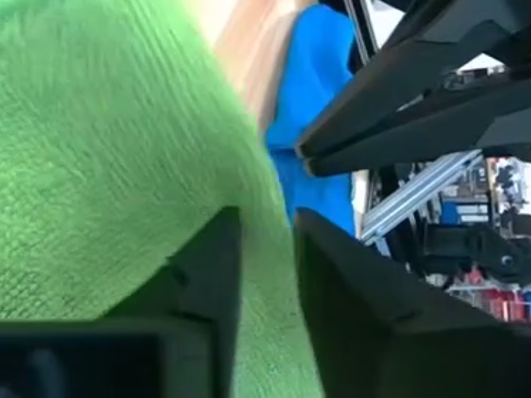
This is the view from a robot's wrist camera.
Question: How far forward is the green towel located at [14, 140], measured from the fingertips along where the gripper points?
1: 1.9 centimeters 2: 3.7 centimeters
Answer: 1: 1.9 centimeters

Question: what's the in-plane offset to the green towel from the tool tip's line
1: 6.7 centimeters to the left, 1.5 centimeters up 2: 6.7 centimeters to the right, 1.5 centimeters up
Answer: 1: 6.7 centimeters to the left, 1.5 centimeters up

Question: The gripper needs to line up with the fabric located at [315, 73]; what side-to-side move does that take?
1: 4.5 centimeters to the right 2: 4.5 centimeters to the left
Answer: 1: 4.5 centimeters to the right

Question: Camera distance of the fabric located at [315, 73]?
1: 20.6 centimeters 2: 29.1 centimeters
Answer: 2: 29.1 centimeters

